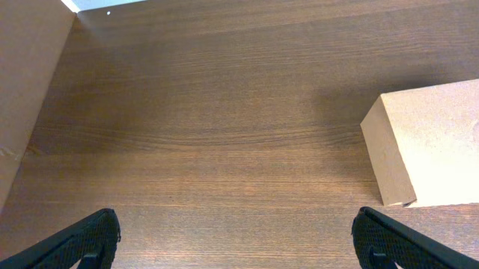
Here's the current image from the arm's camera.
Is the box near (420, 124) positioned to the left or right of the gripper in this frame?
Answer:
Right.
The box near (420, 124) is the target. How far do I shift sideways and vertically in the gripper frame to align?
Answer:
21 cm to the right / 4 cm down.
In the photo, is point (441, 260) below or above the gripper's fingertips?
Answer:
Below.
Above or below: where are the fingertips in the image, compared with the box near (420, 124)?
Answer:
Below.
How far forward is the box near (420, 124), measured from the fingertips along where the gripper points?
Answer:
About 19 cm.
